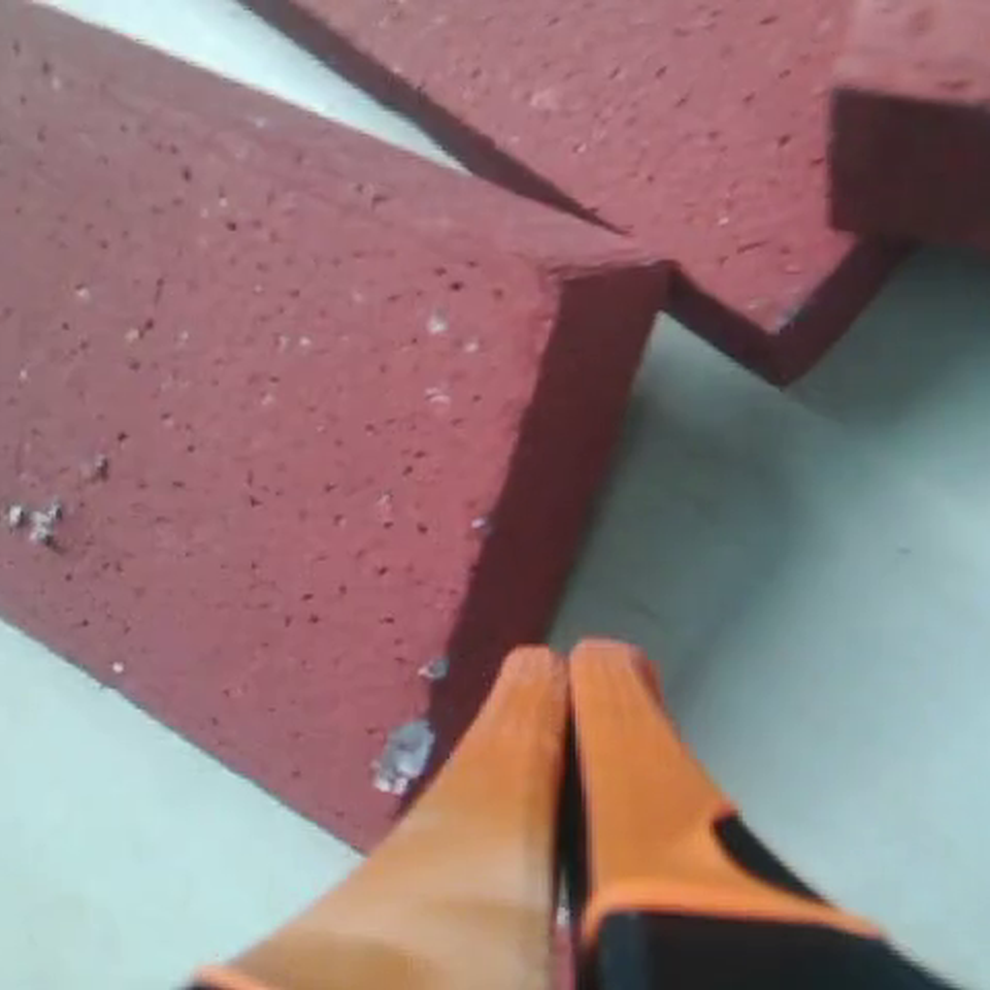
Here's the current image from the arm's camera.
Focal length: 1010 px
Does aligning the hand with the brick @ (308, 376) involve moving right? No.
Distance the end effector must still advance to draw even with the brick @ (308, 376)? About 6.8 cm along the axis.
